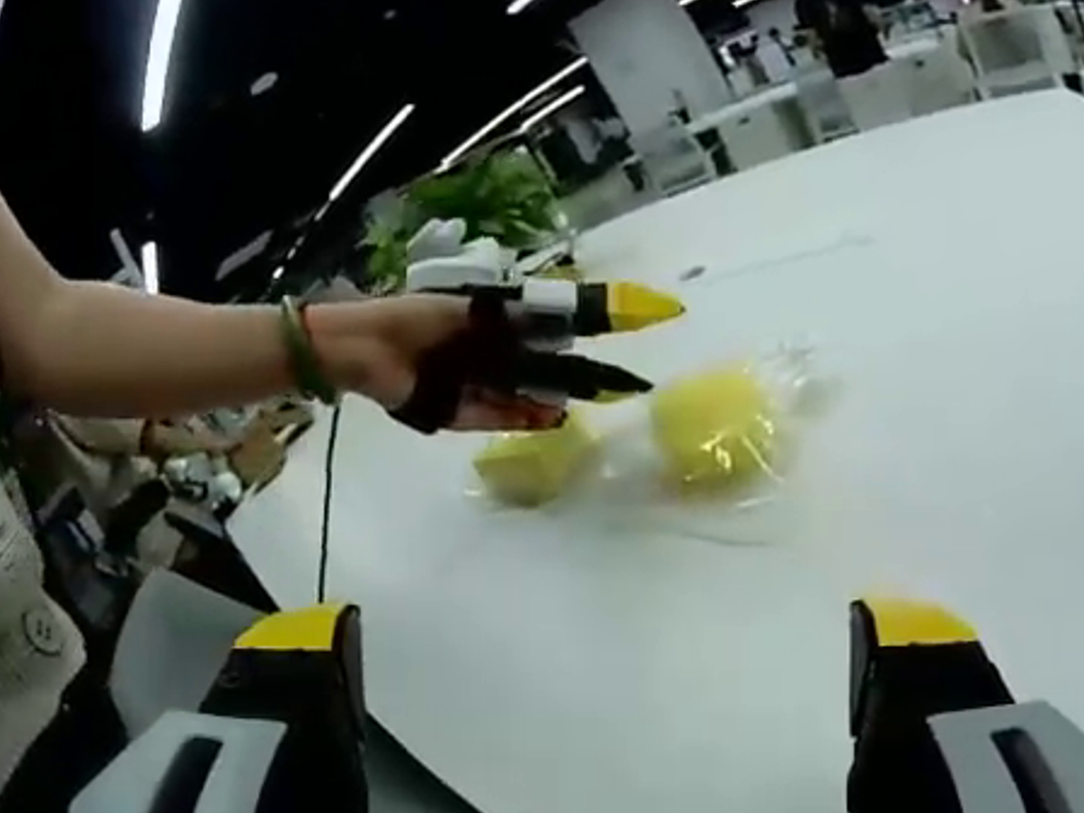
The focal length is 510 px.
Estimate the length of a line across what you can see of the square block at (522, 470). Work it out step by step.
True span ≈ 10.4 cm
Endpoints: (483, 485), (594, 444)
Span in the image = √((594 - 483)² + (485 - 444)²) = 118 px
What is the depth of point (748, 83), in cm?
488.2
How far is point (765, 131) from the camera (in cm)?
281.6
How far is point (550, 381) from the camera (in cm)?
33.6
